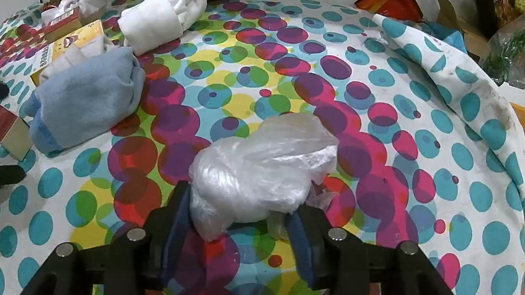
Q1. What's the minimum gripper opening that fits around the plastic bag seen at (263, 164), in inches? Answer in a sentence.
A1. Measured across, the plastic bag seen at (263, 164) comes to 1.3 inches.

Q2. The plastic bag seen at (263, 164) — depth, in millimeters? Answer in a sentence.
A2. The depth of the plastic bag seen at (263, 164) is 93 millimeters.

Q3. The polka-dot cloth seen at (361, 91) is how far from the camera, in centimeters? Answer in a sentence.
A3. The range from the camera to the polka-dot cloth seen at (361, 91) is 17.4 centimeters.

